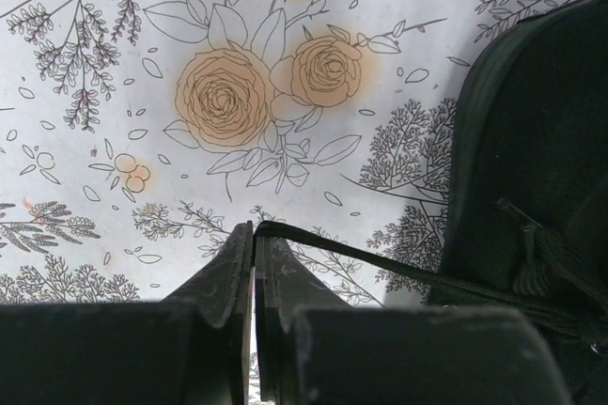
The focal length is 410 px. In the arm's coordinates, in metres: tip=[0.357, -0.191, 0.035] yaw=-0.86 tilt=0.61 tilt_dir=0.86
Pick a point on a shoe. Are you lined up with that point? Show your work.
Shoe: pixel (560, 132)
Going straight down, the gripper lands at: (266, 213)
Gap right in the image ≈ 0.085 m
Gap up in the image ≈ 0.043 m
Image right, in the arm's axes = (cos(yaw), sin(yaw)) = (cos(-0.86), sin(-0.86)) = (0.652, -0.758)
Image up, in the arm's axes = (-sin(yaw), cos(yaw)) = (0.758, 0.652)
Move = gap right * image right + gap up * image up = 0.085 * (0.652, -0.758) + 0.043 * (0.758, 0.652) = (0.088, -0.036) m
New position = tip + move = (0.357, -0.191) + (0.088, -0.036) = (0.445, -0.227) m
Length of the move = sqrt(0.088^2 + (-0.036)^2) = 0.095 m
Lined up (within 0.02 m)? 0.095 >= 0.02, so no
